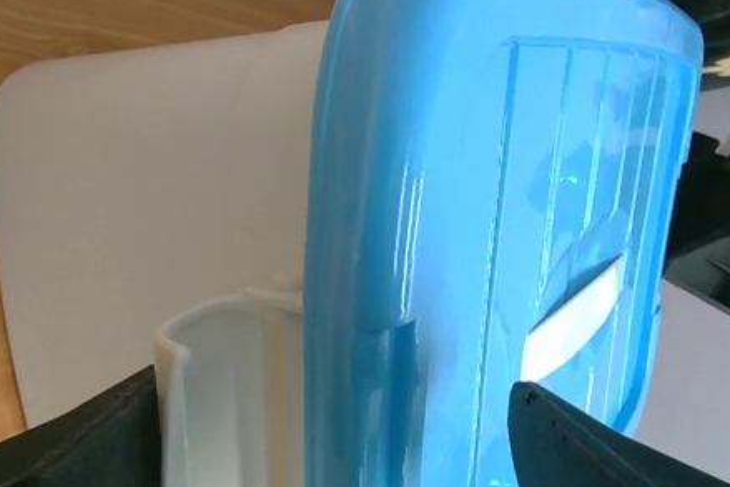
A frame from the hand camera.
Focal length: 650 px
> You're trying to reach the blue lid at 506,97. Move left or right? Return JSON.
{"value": "right"}
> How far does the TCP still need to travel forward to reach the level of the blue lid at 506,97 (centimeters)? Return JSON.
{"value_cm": 5.1}
